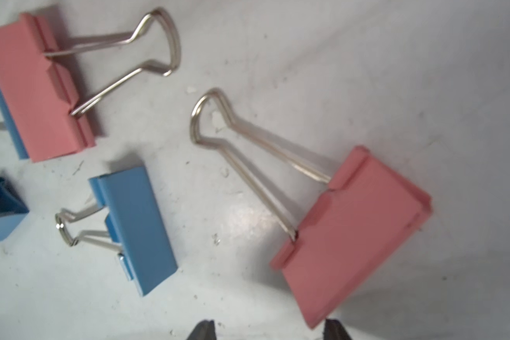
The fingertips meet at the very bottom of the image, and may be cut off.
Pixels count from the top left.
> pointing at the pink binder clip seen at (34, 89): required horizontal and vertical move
Left 9.7 cm and up 7.3 cm
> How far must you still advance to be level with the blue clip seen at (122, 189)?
About 3.2 cm
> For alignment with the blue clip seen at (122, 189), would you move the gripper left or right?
Left
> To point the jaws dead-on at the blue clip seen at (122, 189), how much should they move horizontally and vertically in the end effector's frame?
Left 6.1 cm and up 3.9 cm
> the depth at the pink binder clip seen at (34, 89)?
About 10.6 cm
